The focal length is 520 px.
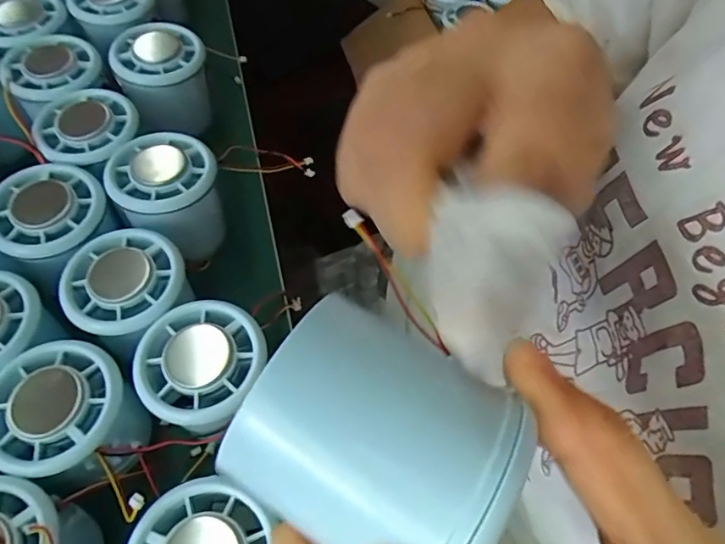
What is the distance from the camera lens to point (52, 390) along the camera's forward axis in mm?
218

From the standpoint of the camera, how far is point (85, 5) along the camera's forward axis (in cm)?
35.7

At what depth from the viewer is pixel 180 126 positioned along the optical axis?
35.8 cm

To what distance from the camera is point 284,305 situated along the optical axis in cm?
30.3

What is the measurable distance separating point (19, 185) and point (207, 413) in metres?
0.165

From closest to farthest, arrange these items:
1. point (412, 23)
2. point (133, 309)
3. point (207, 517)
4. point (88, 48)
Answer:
point (207, 517)
point (133, 309)
point (88, 48)
point (412, 23)

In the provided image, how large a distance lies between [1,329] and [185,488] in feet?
0.384

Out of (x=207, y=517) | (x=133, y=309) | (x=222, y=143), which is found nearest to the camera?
(x=207, y=517)

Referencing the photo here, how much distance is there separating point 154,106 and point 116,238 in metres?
0.116

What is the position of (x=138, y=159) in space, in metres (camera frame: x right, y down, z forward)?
(-0.122, -0.061, 0.282)

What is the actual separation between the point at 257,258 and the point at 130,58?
0.146 metres

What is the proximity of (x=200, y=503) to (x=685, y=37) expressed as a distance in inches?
10.74

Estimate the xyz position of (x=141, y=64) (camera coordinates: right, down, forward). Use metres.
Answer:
(-0.137, -0.128, 0.321)

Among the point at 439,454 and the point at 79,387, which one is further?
the point at 79,387

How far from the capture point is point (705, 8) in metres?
0.208

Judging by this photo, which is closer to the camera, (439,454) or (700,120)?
(439,454)

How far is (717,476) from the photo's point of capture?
0.186 metres

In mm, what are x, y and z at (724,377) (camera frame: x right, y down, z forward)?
(133, 39, 192)

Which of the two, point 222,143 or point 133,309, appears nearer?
point 133,309

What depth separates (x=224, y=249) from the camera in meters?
0.328

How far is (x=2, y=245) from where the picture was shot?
0.253m

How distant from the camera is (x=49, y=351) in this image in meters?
0.231
